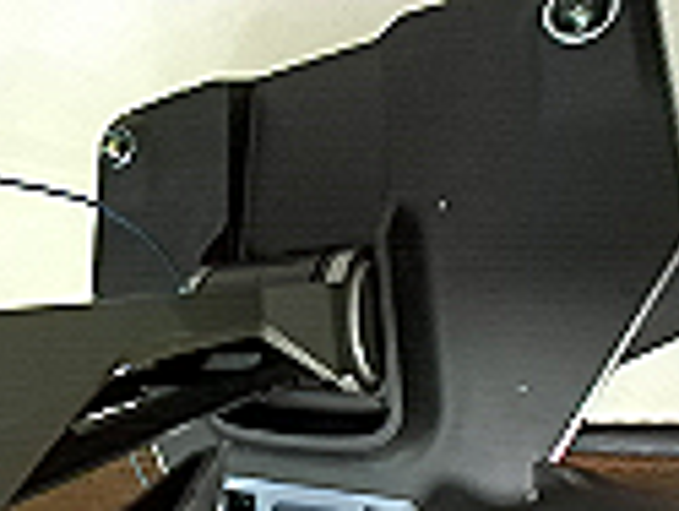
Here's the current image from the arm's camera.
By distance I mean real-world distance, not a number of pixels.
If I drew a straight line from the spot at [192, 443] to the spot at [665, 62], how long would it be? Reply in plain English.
Roughly 21.9 inches in a straight line.

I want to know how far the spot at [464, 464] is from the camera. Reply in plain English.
Estimated at 16.0 inches.

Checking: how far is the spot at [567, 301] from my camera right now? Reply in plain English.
Estimated at 15.7 inches.

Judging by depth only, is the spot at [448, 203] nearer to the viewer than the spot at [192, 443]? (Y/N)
Y

